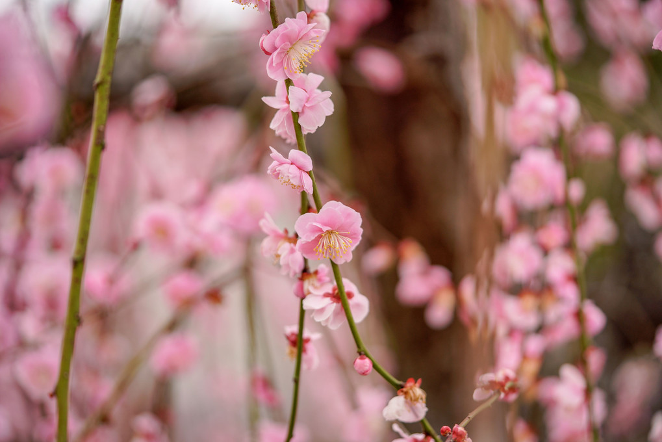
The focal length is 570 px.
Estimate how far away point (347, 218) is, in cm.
20.3
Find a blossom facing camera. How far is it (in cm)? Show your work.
Position in the image: (290, 47)
Opposite edges: (269, 77), (307, 15)
Apparent span = sqrt((307 - 269)**2 + (77 - 15)**2) = 73 px
True span ~ 2.5 cm
Depth = focal length * true span / apparent span = 570 * 2.5 / 73 = 19.5 cm
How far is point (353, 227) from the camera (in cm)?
20.6
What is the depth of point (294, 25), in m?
0.20
